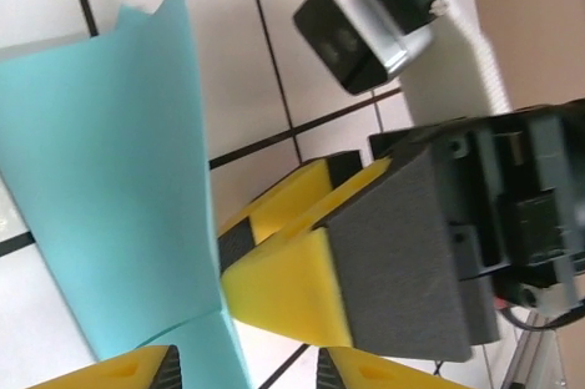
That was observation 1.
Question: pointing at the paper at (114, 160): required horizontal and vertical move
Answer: Left: 4.6 centimeters, up: 0.6 centimeters.

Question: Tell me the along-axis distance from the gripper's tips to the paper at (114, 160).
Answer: 8.6 centimeters.

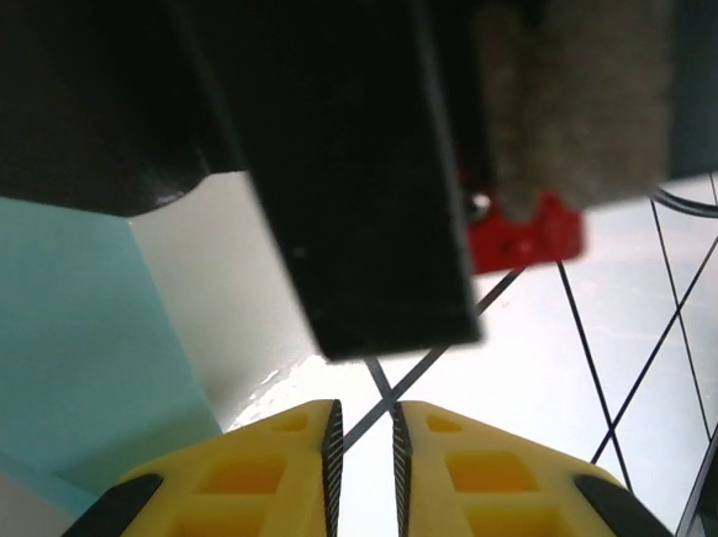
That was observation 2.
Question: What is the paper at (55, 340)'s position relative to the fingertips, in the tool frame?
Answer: Left: 5.7 centimeters, up: 1.8 centimeters, forward: 0.2 centimeters.

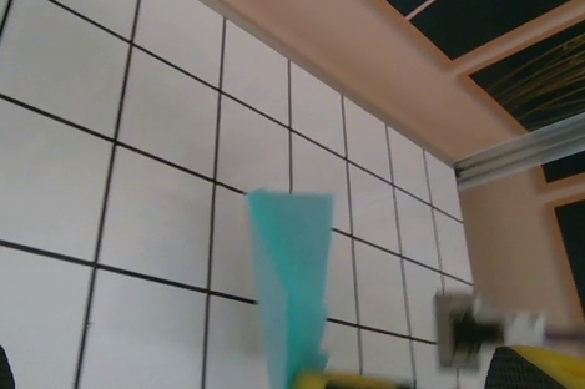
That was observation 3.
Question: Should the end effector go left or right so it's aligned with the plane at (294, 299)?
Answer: Right.

